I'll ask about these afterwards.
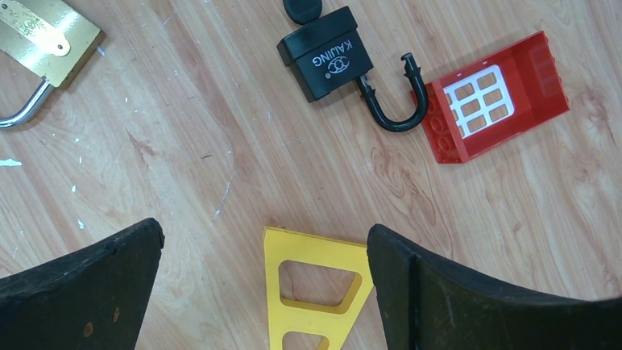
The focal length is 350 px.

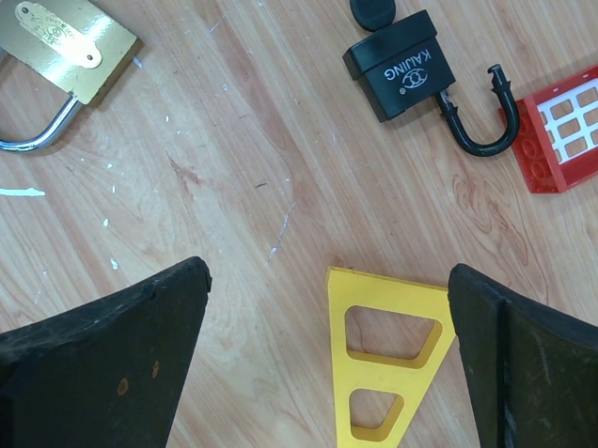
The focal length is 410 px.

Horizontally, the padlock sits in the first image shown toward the left.
